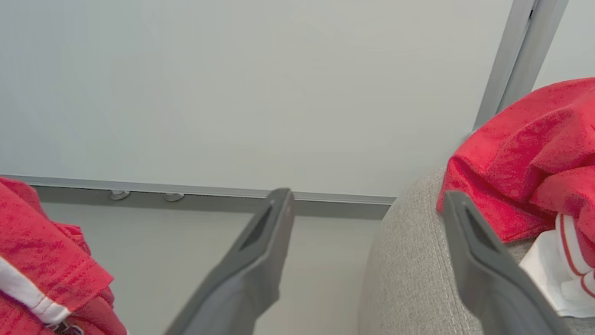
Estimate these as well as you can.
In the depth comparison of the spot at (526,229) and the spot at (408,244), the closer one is the spot at (526,229).
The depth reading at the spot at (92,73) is 24.5 in.
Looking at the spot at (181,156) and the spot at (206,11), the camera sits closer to the spot at (206,11).
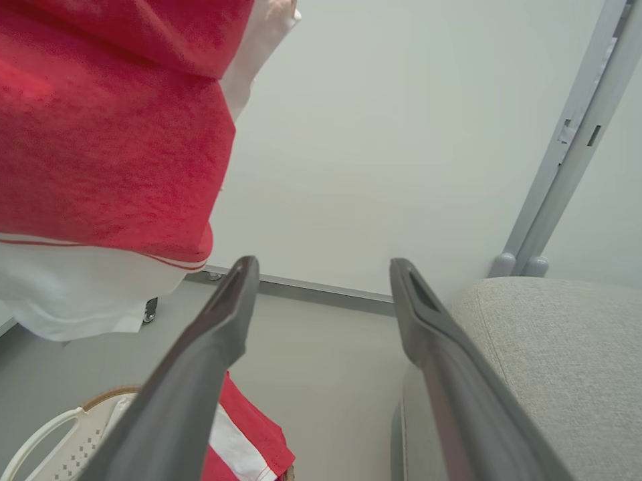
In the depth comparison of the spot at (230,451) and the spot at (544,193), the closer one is the spot at (230,451).
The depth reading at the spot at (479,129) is 22.9 in.
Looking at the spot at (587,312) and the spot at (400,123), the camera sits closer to the spot at (587,312).
